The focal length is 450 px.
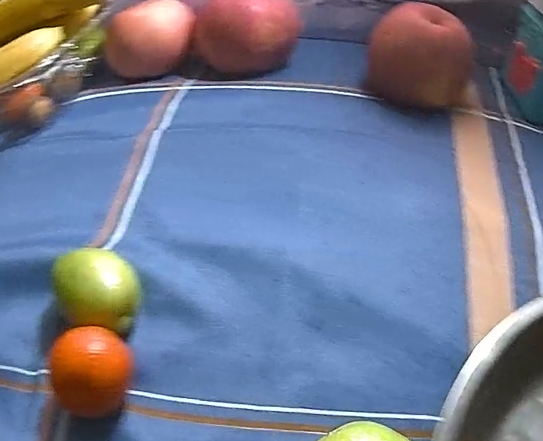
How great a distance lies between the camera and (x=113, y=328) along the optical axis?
19.1 cm

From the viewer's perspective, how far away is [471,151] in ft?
0.882

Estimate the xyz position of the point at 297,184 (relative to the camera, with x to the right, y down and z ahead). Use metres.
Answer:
(0.014, -0.020, 0.253)

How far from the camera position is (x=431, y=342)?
7.42 inches

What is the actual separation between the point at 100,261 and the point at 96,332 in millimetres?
34

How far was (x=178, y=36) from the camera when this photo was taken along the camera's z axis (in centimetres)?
32.1

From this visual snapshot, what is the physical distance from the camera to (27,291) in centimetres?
22.7

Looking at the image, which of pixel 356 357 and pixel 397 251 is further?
pixel 397 251

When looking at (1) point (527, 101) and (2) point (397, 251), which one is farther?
(1) point (527, 101)

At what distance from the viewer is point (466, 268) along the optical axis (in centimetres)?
21.1

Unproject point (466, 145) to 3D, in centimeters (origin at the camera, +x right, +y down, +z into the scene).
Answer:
(12.2, -5.5, 27.3)

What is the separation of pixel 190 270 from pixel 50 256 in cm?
8.9

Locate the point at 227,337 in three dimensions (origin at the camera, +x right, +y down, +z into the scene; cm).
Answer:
(-2.1, 5.2, 19.9)

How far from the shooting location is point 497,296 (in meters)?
0.201

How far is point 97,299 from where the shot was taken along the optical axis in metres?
0.188

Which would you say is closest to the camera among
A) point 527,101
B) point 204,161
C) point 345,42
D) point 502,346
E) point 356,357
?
point 502,346

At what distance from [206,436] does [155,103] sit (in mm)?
236

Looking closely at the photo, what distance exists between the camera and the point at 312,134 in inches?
11.05

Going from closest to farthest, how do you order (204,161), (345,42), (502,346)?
(502,346) < (204,161) < (345,42)

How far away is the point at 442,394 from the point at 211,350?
4.21 inches

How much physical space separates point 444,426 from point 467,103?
0.823 ft

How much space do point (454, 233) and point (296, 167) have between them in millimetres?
97
